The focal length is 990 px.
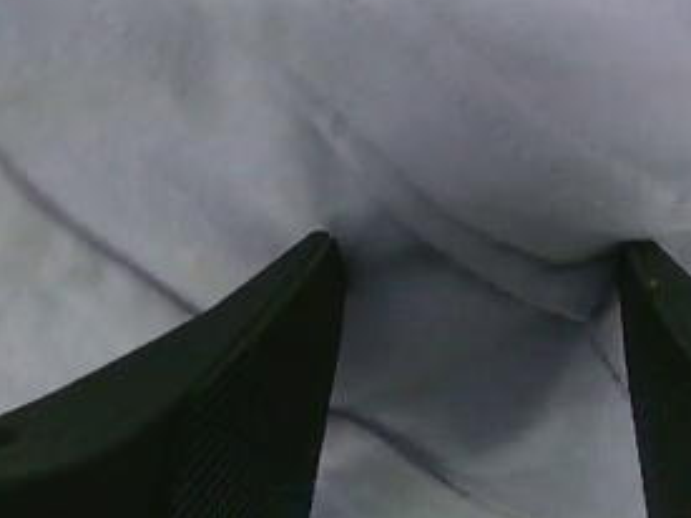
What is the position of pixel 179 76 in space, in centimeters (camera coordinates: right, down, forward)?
(-2.4, -2.7, 14.7)

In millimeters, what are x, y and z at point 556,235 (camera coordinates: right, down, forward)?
(31, -3, 142)

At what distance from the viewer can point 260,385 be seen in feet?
0.35

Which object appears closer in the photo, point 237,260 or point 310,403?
point 310,403

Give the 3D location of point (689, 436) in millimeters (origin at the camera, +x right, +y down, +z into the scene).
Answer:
(31, 16, 88)

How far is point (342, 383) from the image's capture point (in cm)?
15.8

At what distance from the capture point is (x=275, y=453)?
4.44 inches

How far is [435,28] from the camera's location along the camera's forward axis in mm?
133

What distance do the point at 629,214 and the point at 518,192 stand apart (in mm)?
16

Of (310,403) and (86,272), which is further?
(86,272)

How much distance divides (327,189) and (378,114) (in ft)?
0.05

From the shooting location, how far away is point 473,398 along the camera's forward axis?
0.16 metres

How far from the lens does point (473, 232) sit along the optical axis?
0.14 m

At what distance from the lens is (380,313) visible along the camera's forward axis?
0.15 m

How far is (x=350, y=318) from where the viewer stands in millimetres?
154

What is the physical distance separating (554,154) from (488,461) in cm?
5.3

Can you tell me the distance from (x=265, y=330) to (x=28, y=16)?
0.07 metres

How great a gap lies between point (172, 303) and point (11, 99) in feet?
0.13

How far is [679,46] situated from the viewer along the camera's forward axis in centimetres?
12.8

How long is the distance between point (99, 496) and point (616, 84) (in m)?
0.09
